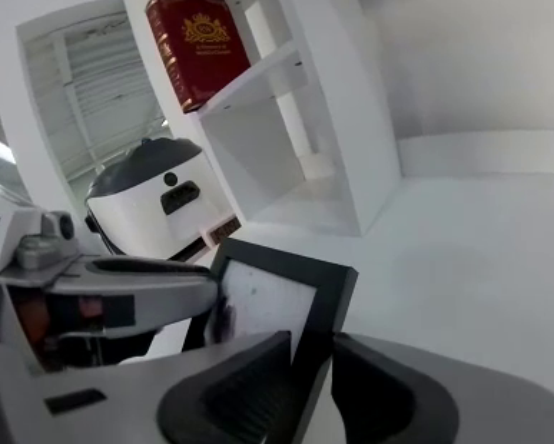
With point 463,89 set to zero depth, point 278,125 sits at 0.241 meters.
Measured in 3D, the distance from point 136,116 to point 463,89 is 5.692 meters.
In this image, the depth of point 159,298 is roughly 0.111 meters.
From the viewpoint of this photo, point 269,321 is 0.120 meters away.
